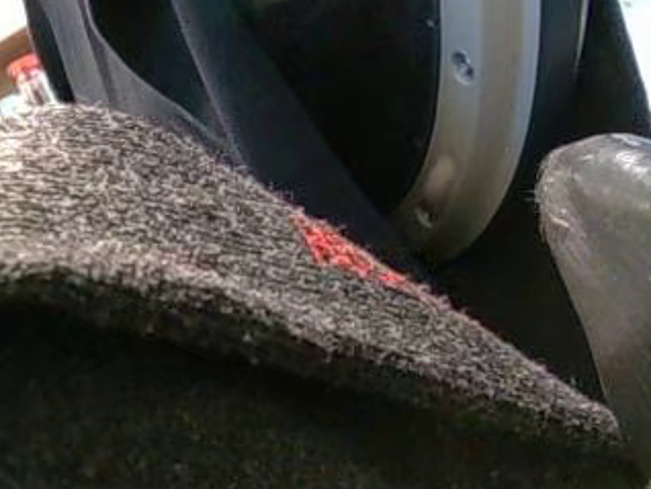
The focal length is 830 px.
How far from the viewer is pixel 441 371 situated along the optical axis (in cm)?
8.0

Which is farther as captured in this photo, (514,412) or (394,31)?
(394,31)

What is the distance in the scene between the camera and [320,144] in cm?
29.2

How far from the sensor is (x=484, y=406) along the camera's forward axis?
8.1 centimetres

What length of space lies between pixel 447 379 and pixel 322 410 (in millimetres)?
13

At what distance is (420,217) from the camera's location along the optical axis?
0.353 meters

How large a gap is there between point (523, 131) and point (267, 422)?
0.241 m

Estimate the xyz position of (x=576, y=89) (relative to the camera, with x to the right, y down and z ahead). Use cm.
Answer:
(8.7, -5.4, 28.6)

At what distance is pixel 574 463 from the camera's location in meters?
0.087

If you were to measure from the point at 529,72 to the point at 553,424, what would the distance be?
0.701 feet

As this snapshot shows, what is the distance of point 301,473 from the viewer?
0.072m

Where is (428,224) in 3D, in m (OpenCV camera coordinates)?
(0.044, -0.009, 0.352)

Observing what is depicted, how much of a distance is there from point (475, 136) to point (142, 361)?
254 millimetres

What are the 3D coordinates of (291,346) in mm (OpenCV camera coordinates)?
(-3, 9, 72)

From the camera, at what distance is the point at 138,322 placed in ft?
0.211

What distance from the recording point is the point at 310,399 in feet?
0.245

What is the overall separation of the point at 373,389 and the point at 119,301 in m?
0.026

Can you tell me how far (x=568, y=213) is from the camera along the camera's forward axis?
91mm
